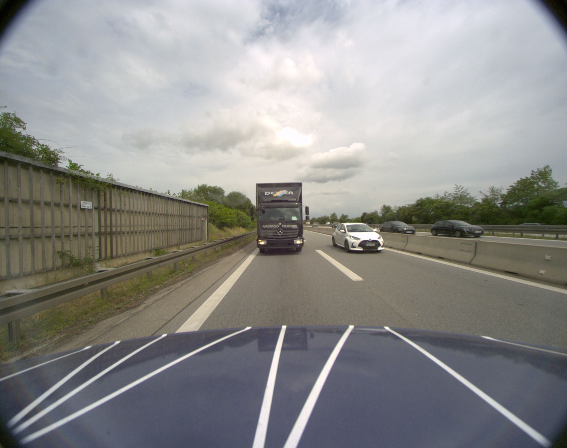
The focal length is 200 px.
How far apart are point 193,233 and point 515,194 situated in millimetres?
60962

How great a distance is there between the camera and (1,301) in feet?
12.8

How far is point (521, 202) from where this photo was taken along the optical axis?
132ft

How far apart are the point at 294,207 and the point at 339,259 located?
10.4 feet

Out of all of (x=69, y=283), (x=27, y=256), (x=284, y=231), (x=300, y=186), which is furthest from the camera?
(x=300, y=186)

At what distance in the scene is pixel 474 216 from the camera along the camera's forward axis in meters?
46.0

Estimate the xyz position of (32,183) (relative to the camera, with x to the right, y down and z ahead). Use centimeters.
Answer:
(-564, -95, 446)

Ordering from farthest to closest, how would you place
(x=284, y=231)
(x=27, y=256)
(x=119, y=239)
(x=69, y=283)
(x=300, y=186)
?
1. (x=300, y=186)
2. (x=284, y=231)
3. (x=119, y=239)
4. (x=69, y=283)
5. (x=27, y=256)

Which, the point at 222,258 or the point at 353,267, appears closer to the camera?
the point at 353,267

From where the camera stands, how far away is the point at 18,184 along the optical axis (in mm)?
4213

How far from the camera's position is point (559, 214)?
101ft

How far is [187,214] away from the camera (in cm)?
1172

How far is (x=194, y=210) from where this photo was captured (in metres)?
12.7

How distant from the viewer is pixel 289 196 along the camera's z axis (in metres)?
10.0

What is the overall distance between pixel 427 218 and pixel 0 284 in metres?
80.1

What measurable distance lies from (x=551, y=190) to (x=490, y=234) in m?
32.1

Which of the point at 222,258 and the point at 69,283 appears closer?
the point at 69,283

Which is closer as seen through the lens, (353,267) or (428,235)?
(353,267)

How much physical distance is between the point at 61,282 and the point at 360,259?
376 inches

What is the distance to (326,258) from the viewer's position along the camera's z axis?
9.01 meters

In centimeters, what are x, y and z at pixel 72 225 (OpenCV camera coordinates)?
(-563, -2, 527)

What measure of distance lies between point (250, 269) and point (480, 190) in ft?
230

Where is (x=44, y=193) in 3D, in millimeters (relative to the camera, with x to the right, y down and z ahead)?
(-5638, -769, 4670)
